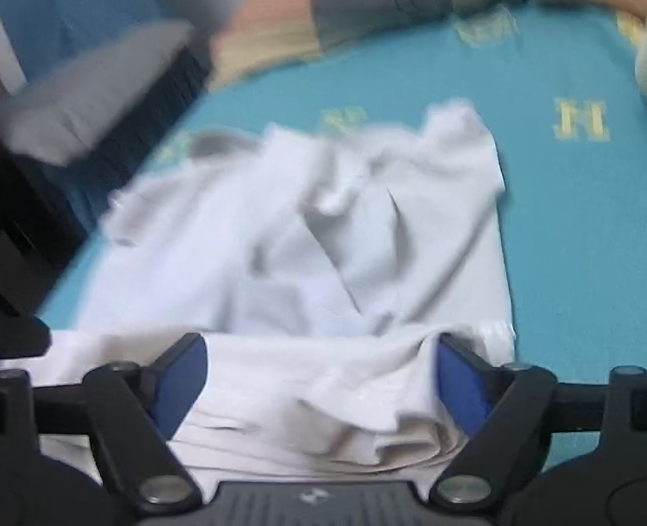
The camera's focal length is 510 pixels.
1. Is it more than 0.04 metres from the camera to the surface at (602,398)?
Yep
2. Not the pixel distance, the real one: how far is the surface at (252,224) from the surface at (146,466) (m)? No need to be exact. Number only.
0.22
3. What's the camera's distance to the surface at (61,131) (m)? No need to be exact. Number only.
0.70
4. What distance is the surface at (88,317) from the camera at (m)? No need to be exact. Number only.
0.33
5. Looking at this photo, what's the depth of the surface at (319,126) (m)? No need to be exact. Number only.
0.43
